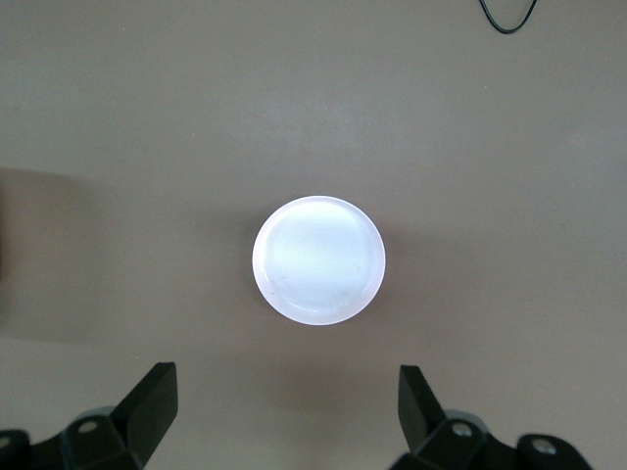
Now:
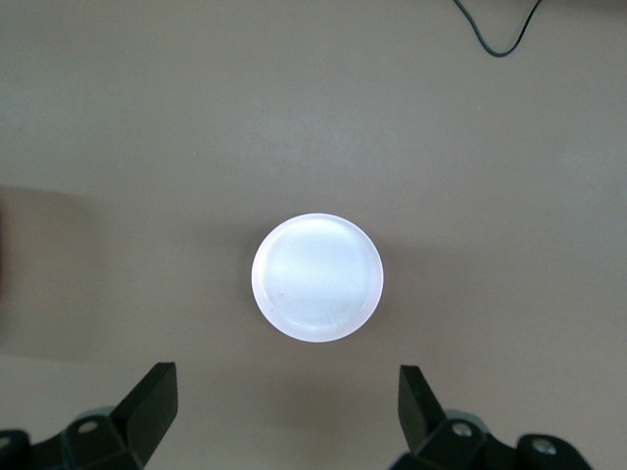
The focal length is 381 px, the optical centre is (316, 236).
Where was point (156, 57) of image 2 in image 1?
[153, 34]
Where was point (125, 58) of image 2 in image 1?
[122, 35]
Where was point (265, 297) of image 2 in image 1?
[266, 280]
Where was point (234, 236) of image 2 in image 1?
[235, 219]
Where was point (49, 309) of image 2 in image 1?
[49, 292]
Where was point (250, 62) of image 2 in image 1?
[250, 39]
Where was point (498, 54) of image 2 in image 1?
[505, 30]
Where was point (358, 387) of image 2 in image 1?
[359, 370]
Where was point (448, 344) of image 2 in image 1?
[449, 327]
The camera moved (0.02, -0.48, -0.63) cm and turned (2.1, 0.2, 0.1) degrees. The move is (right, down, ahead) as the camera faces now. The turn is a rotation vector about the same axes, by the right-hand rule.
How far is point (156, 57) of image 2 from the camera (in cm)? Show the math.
In image 1: (153, 34)
Lens distortion: small
Without the rotation = (153, 34) rotated by (-2.1, -0.2, -0.1) degrees = (154, 52)
Parallax in y = 52 − 57 = -5 px, too small to triangulate
Depth by eye ≈ 52.0 cm
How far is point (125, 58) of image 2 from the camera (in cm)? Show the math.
In image 1: (122, 35)
Lens distortion: small
Without the rotation = (122, 35) rotated by (-2.1, -0.2, -0.1) degrees = (124, 53)
Parallax in y = 53 − 58 = -5 px, too small to triangulate
Depth by eye ≈ 52.1 cm
